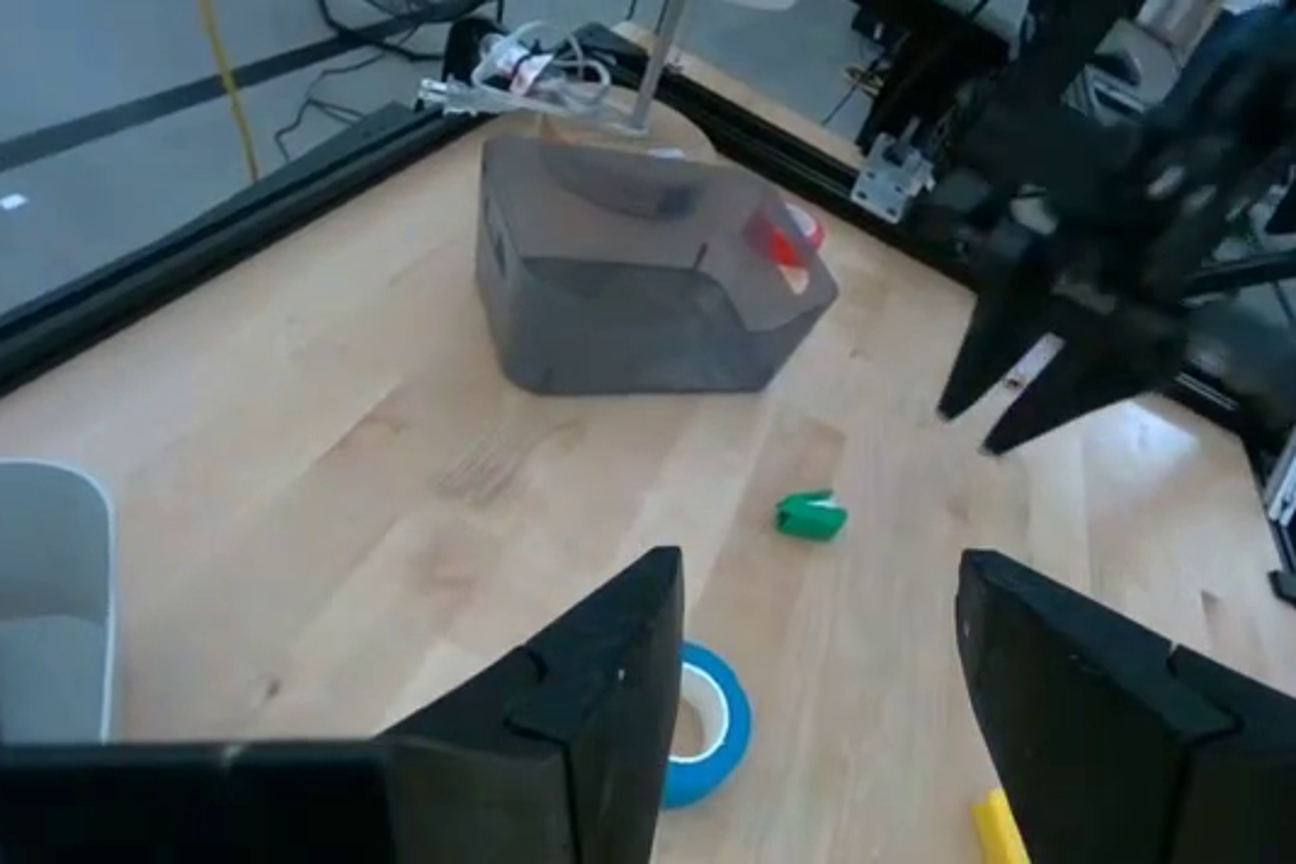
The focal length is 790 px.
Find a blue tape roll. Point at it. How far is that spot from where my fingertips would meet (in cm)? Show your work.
Where the fingertips would meet: pixel (814, 573), depth: about 11.0 cm
Blue tape roll: pixel (712, 685), depth: about 33.5 cm
Ahead = object depth - fingertip depth = 33.5 - 11.0 = 22.5 cm
Right of the fingertips: about -2.3 cm
Down from the fingertips: about 8.7 cm
Straight-line distance = sqrt(ahead^2 + right^2 + down^2) = sqrt(22.5^2 + (-2.3)^2 + 8.7^2) = 24.2 cm
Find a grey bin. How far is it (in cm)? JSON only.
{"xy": [641, 297], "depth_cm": 41.8}
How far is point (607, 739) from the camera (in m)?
0.069
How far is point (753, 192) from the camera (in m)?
0.544
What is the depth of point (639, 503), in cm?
41.7
